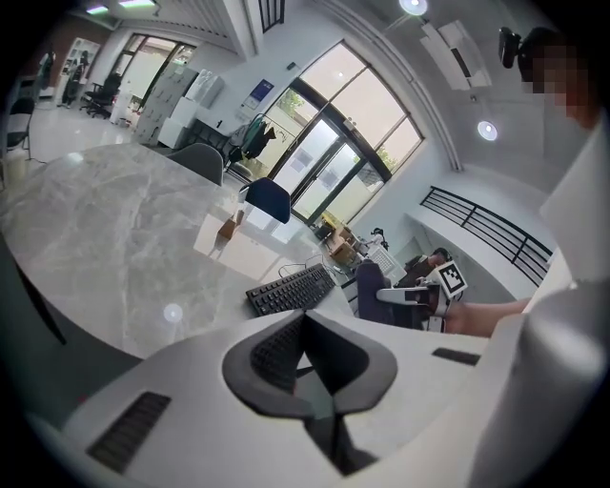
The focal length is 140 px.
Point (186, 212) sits 13.7 inches from the camera.
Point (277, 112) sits 99.3 inches from the camera.
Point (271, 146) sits 112.7 inches from the camera.
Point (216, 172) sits 31.4 inches from the camera.
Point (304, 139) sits 114.9 inches from the camera.
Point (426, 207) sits 136.8 inches from the camera.
